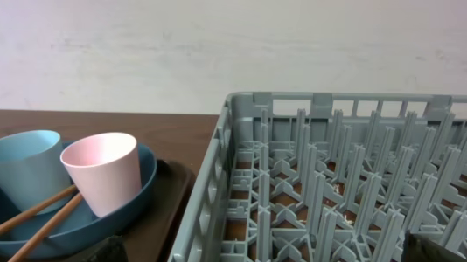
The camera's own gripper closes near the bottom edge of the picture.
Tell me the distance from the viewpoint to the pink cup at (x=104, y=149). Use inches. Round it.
13
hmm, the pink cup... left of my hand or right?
left
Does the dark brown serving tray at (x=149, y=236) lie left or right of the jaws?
left
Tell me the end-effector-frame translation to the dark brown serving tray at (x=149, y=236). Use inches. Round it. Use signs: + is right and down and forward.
[-5, 5, 7]
